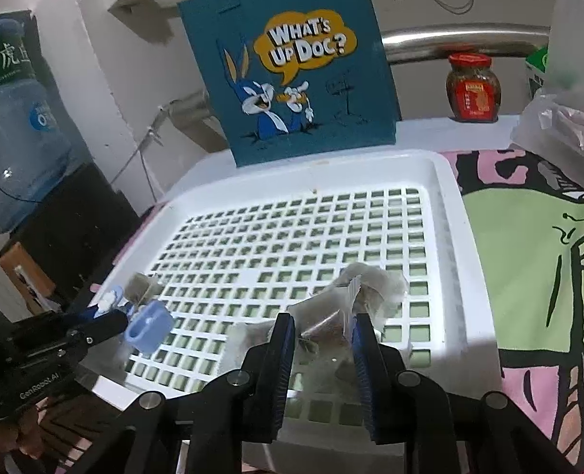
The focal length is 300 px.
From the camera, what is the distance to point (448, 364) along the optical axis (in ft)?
0.390

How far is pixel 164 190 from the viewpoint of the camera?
0.533 metres

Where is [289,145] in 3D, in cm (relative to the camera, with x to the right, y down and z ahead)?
(-0.6, -13.6, 42.3)

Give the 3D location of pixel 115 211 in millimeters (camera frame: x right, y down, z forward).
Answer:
(-361, -54, 521)

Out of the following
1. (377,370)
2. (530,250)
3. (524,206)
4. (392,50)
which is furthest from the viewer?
(392,50)

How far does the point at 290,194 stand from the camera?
298 millimetres

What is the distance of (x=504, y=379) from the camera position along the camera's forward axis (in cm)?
10.8

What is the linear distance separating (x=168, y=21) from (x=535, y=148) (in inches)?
28.87

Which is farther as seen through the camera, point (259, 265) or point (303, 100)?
point (303, 100)

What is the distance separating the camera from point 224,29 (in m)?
0.337

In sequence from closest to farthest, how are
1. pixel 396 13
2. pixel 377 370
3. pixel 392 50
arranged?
pixel 377 370
pixel 392 50
pixel 396 13

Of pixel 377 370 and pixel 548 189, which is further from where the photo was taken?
pixel 548 189

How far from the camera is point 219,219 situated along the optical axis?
31.4 cm

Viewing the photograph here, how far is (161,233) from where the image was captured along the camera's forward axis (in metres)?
0.321

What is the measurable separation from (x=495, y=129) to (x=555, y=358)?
1.094 ft

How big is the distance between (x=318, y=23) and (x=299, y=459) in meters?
0.420

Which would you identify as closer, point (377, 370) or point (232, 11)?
point (377, 370)

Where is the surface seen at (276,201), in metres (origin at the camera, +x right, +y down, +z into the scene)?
(-0.016, -0.036, 0.301)

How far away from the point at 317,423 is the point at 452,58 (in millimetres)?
445

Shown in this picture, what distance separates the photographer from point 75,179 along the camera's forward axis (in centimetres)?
42.8

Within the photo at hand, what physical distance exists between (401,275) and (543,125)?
0.224 m

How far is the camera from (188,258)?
27.7 cm

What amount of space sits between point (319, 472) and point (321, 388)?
54 mm
